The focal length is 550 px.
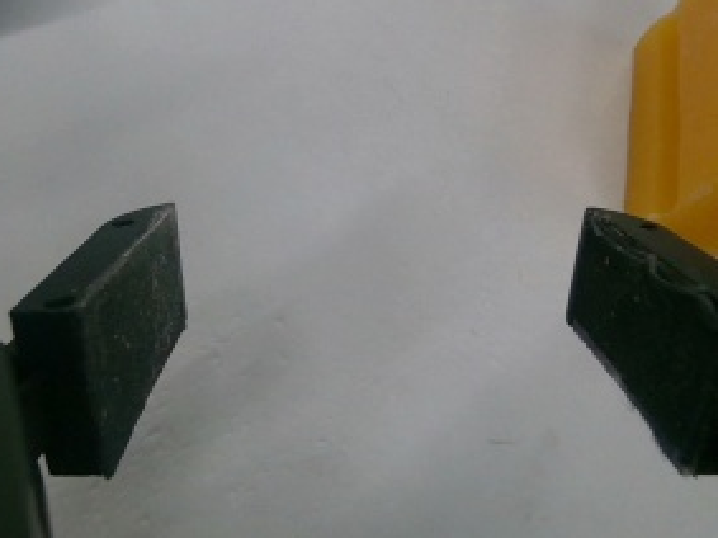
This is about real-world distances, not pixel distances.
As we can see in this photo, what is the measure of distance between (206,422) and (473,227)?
0.326ft

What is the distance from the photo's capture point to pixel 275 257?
154mm

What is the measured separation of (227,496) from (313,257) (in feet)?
0.21

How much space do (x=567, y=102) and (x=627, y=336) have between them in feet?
0.49

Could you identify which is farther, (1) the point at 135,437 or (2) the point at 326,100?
(2) the point at 326,100

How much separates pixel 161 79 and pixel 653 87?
0.586 ft

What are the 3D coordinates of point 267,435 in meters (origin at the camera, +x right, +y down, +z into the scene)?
(-0.022, 0.040, 0.133)

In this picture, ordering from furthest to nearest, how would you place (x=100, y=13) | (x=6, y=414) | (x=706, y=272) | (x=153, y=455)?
(x=100, y=13) > (x=153, y=455) > (x=706, y=272) > (x=6, y=414)

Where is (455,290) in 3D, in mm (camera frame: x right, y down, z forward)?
(28, 6, 165)

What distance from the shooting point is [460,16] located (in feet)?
0.72

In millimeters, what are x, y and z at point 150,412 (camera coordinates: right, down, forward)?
(-49, 34, 128)

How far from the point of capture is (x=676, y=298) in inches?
3.16

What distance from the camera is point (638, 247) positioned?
0.09 m

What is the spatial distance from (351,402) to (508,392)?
0.149 ft

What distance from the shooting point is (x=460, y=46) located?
21.1cm

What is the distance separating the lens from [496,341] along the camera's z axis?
16.1 centimetres

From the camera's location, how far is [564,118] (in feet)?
0.69

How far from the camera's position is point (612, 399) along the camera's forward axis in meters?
0.16

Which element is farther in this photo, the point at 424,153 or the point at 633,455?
the point at 424,153

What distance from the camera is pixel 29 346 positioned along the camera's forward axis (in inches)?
2.77

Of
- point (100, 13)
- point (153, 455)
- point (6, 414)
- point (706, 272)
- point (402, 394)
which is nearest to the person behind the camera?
point (6, 414)

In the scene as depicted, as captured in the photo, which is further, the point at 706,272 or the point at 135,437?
the point at 135,437

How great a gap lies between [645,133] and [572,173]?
0.03m
